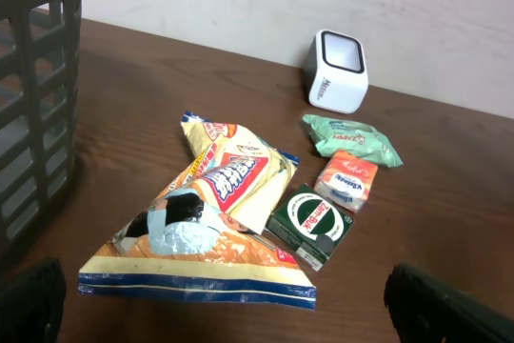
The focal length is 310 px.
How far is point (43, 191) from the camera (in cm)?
20.5
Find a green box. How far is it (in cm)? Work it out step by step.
Position in the image: (309, 223)
Opposite edges: (285, 202), (336, 246)
Size in pixels = √((336 − 285)² + (246 − 202)²) = 67 px
Actual size ≈ 5.9 cm
Depth = focal length × actual size ÷ size in pixels = 310 × 5.9 ÷ 67 = 27.3 cm
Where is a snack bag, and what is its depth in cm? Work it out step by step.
Position in the image: (337, 134)
Opposite edges: (309, 134), (392, 147)
Size in pixels = √((392 − 309)² + (147 − 134)²) = 84 px
Actual size ≈ 10.9 cm
Depth = focal length × actual size ÷ size in pixels = 310 × 10.9 ÷ 84 = 40.2 cm
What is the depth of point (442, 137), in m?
0.531
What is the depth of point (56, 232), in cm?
24.1
